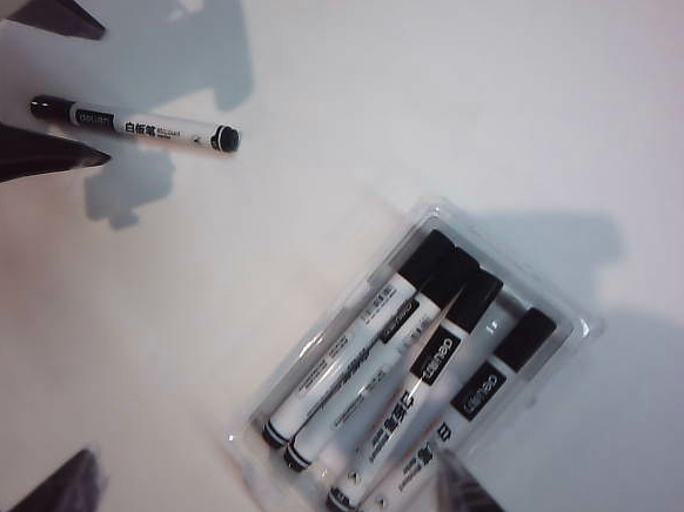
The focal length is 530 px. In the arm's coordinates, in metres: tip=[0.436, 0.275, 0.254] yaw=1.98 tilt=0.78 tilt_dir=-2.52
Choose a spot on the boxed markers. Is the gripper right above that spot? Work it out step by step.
Boxed markers: at (384, 361)
Going straight down, the gripper lands at: (372, 388)
Error right in the picture: about 0.006 m
Error up in the picture: about 0.014 m
Picture right, in the arm's axes = (cos(yaw), sin(yaw)) = (cos(1.98), sin(1.98)) = (-0.398, 0.917)
Picture up, in the arm's axes = (-sin(yaw), cos(yaw)) = (-0.917, -0.398)
Move = error right * picture right + error up * picture up = 0.006 * (-0.398, 0.917) + 0.014 * (-0.917, -0.398) = (-0.015, 0.000) m
Target = tip + move = (0.436, 0.275) + (-0.015, 0.000) = (0.421, 0.275) m
Length of the move = sqrt((-0.015)^2 + 0.000^2) = 0.015 m
Lined up (within 0.02 m)? 0.015 < 0.02, so yes
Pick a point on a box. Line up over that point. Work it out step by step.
Box: at (498, 311)
Going straight down, the gripper lands at: (372, 388)
Error right in the picture: about 0.064 m
Error up in the picture: about 0.041 m
Picture right, in the arm's axes = (cos(yaw), sin(yaw)) = (cos(1.98), sin(1.98)) = (-0.398, 0.917)
Picture up, in the arm's axes = (-sin(yaw), cos(yaw)) = (-0.917, -0.398)
Move = error right * picture right + error up * picture up = 0.064 * (-0.398, 0.917) + 0.041 * (-0.917, -0.398) = (-0.063, 0.042) m
Target = tip + move = (0.436, 0.275) + (-0.063, 0.042) = (0.373, 0.317) m
Length of the move = sqrt((-0.063)^2 + 0.042^2) = 0.076 m
Lined up already (within 0.02 m)? 0.076 >= 0.02, so no
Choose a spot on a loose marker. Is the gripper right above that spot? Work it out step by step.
Loose marker: at (133, 127)
Going straight down, the gripper lands at: (372, 388)
Error right in the picture: about -0.150 m
Error up in the picture: about 0.153 m
Picture right, in the arm's axes = (cos(yaw), sin(yaw)) = (cos(1.98), sin(1.98)) = (-0.398, 0.917)
Picture up, in the arm's axes = (-sin(yaw), cos(yaw)) = (-0.917, -0.398)
Move = error right * picture right + error up * picture up = -0.150 * (-0.398, 0.917) + 0.153 * (-0.917, -0.398) = (-0.081, -0.198) m
Target = tip + move = (0.436, 0.275) + (-0.081, -0.198) = (0.355, 0.077) m
Length of the move = sqrt((-0.081)^2 + (-0.198)^2) = 0.214 m
Lined up (within 0.02 m)? 0.214 >= 0.02, so no
